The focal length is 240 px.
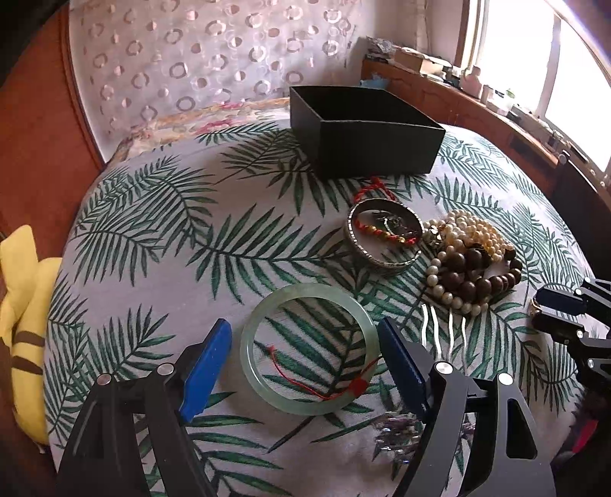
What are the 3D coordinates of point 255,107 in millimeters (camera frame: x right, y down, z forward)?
(-268, -822, 1057)

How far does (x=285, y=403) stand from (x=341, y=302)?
62mm

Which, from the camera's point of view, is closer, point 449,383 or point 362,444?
point 449,383

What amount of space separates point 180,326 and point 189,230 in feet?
0.251

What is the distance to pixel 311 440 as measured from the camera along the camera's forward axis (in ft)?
0.292

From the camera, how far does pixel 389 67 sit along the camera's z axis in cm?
132.3

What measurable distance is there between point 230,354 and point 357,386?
6.8 centimetres

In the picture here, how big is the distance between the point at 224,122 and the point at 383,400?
1191mm

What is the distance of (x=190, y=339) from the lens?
0.116 meters

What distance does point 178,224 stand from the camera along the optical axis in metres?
0.167

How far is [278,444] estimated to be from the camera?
87mm

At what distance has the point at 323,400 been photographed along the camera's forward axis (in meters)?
0.102

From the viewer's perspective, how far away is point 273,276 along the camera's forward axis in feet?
0.467

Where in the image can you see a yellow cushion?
(22, 305)

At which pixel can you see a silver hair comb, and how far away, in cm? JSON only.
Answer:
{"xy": [451, 332], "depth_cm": 12.1}

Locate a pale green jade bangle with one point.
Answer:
(310,348)

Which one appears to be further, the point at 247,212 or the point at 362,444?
the point at 247,212

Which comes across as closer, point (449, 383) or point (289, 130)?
point (449, 383)

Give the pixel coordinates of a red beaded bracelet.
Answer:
[384,235]

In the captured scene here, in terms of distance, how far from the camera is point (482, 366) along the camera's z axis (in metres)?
0.106

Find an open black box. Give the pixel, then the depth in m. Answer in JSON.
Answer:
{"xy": [362, 130], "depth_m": 0.159}

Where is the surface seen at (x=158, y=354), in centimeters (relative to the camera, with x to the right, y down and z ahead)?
(-8.5, 5.5, 10.9)
